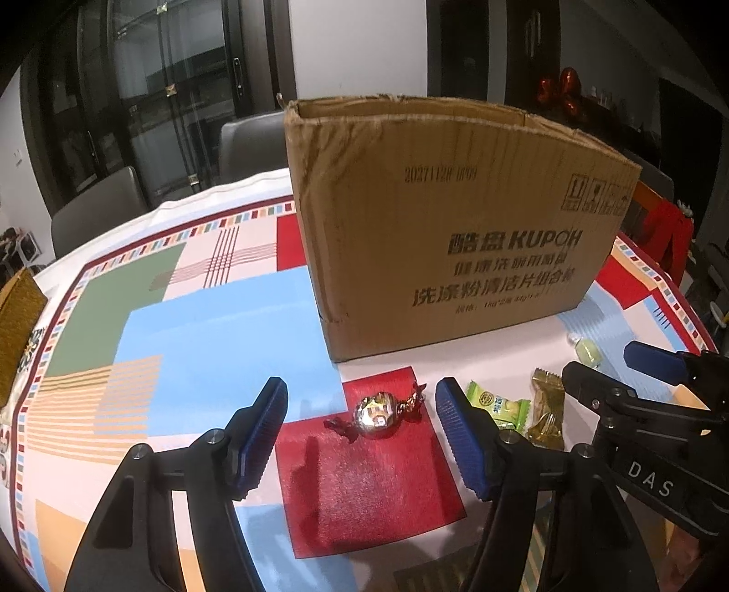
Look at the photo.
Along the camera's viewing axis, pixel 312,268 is 0.129 m out.
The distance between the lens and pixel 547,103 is 1.552 m.
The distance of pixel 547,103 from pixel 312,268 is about 2.847 m.
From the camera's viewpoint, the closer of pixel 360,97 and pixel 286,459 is pixel 286,459.
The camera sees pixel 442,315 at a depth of 0.170 m.
